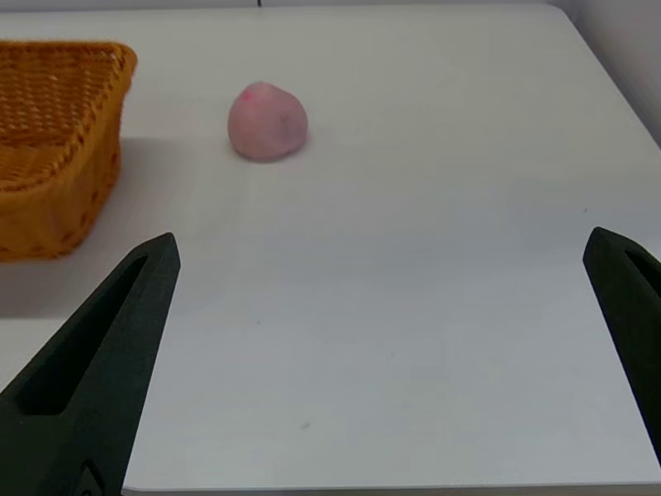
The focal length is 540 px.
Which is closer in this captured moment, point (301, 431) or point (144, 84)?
point (301, 431)

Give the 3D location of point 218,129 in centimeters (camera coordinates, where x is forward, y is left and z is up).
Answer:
(46.8, 9.7, 10.3)

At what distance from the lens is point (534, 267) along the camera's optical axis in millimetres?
353

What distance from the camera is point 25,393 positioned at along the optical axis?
0.261 ft

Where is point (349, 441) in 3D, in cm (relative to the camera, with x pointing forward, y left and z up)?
(27.1, -1.0, -10.0)

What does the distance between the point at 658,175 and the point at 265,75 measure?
1.176 ft

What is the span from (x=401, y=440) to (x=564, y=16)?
1.822ft

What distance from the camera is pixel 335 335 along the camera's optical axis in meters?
0.316

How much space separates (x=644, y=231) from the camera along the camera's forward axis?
14.75 inches

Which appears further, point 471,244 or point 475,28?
point 475,28

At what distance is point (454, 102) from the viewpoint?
1.624 ft

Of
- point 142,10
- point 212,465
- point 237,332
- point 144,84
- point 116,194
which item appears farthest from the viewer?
point 142,10

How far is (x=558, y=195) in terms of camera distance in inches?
15.86

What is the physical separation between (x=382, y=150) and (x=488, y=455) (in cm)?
25.9

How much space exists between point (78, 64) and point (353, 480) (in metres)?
0.355

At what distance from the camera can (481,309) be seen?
1.080ft

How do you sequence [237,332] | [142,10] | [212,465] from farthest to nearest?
[142,10] → [237,332] → [212,465]

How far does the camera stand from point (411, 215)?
388mm

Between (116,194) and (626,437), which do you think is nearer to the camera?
(626,437)

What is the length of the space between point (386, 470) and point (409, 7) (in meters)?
0.550

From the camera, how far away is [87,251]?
365 mm

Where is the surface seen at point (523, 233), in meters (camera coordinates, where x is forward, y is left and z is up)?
(0.375, -0.135, 0.010)

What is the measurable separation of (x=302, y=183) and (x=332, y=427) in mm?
201
